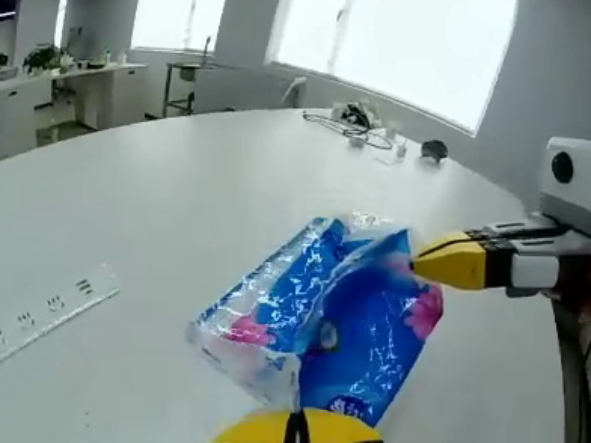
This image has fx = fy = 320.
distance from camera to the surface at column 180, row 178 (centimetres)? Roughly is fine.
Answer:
58 centimetres.
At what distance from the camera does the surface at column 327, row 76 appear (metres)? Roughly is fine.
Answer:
2.26 metres.
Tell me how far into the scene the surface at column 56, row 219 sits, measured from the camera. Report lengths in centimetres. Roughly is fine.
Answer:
39 centimetres.
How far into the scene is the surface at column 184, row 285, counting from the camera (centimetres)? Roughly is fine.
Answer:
34 centimetres.
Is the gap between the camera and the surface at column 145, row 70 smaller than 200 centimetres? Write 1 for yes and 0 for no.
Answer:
0
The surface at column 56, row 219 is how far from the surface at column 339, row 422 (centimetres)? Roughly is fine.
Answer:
49 centimetres.
